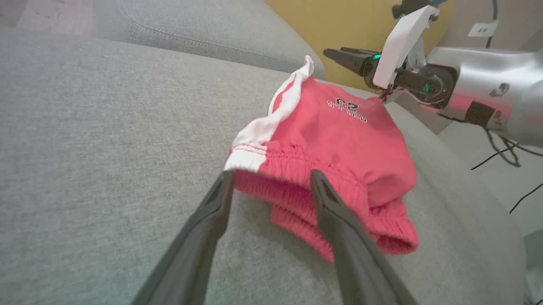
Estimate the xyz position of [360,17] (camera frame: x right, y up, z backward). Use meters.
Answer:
(0.260, 0.428, -0.595)

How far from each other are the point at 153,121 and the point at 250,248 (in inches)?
4.51

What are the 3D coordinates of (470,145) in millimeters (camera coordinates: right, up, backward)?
(823, 71, -832)

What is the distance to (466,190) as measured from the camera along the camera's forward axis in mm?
352

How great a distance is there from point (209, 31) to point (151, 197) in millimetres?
411

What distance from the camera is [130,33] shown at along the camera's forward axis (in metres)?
0.346

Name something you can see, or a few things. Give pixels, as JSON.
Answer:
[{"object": "bunched elastic waistband", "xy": [340, 135]}]

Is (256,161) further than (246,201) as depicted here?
No

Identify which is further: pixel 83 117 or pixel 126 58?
pixel 126 58

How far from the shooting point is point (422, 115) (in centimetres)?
77.6

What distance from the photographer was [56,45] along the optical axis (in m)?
0.167

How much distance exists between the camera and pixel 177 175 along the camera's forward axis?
13.0cm

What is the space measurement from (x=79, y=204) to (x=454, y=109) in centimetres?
30.7

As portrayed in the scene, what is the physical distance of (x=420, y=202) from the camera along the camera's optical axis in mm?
237

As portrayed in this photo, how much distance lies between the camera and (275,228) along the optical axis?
13.7 centimetres

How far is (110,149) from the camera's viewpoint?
0.123 metres

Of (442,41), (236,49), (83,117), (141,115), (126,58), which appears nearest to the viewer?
(83,117)

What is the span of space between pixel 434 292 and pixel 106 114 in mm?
289
